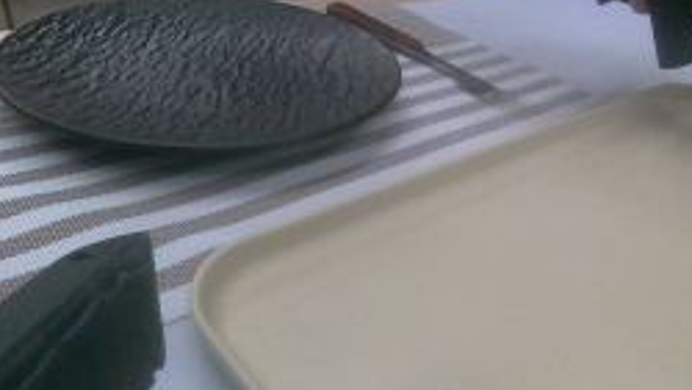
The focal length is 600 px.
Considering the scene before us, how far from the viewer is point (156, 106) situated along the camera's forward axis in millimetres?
311

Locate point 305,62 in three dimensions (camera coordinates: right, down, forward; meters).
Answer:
(-0.024, -0.081, 0.373)

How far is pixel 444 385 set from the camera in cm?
18.3

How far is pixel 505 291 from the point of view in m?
0.222

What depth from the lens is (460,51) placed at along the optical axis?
1.469 ft

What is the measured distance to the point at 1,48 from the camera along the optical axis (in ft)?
1.041

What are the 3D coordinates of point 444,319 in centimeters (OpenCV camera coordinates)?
(3.5, 4.4, 20.7)

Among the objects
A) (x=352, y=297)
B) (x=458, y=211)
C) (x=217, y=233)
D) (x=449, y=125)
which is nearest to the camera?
(x=352, y=297)

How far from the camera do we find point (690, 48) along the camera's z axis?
353mm

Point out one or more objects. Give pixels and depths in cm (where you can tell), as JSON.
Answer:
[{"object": "black textured plate", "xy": [189, 70], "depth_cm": 35.2}, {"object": "brown wooden handle", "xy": [375, 26]}, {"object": "beige tray", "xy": [571, 300], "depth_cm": 22.1}]

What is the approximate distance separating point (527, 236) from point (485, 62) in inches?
8.51

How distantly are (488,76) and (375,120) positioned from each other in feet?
0.383

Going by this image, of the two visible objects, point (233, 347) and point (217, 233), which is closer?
point (233, 347)

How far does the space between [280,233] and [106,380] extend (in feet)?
0.494

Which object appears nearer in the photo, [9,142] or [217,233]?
[217,233]

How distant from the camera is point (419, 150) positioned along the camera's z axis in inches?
12.30

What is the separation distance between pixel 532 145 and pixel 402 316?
148 millimetres

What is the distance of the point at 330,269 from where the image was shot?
0.733 ft
